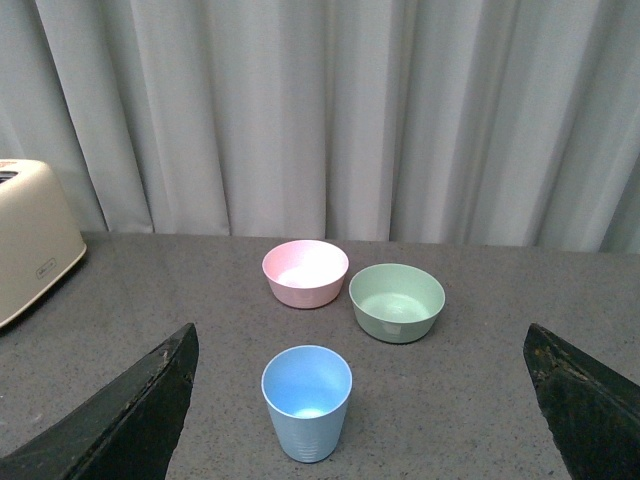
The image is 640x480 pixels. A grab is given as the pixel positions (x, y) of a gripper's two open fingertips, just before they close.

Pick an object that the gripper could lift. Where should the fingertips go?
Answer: [[255, 400], [358, 396]]

